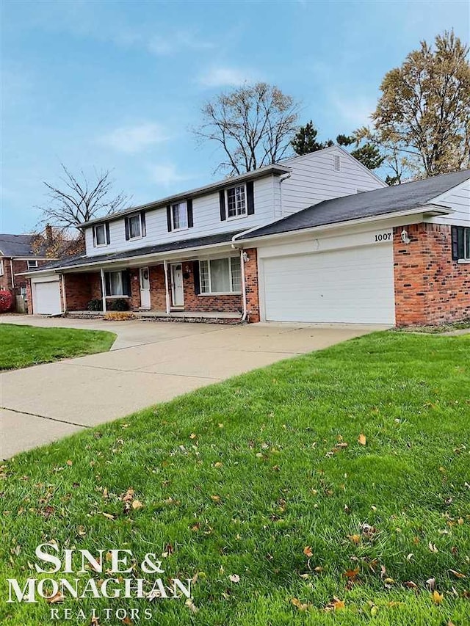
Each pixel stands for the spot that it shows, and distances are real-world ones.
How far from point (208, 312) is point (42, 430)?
1285 cm

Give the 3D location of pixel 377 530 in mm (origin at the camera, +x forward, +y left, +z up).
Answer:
(2443, -778, -1194)

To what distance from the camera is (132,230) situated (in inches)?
870

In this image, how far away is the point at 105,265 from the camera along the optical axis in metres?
20.4

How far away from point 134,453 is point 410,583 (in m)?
2.32

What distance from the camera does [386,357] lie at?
674cm

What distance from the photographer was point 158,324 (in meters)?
15.8

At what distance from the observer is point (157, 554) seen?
93.9 inches

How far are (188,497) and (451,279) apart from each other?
10.0 m

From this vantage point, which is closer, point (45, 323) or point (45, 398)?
point (45, 398)

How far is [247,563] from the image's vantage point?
2.25m

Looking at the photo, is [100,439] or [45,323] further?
[45,323]

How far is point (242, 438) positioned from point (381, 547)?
1.70 metres

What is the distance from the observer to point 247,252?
14.3m

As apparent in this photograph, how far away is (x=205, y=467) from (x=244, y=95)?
36245mm

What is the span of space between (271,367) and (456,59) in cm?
2774

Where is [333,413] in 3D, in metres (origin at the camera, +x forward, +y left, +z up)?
(4.28, -0.94, -0.97)

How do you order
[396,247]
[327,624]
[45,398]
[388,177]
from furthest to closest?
[388,177] > [396,247] > [45,398] > [327,624]

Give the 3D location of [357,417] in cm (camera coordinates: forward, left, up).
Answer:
(414, -114, -97)

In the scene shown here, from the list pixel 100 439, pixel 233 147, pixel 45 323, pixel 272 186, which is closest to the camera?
pixel 100 439

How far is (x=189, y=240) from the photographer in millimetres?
18312

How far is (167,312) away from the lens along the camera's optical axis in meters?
18.1

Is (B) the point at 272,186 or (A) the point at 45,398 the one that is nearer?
(A) the point at 45,398
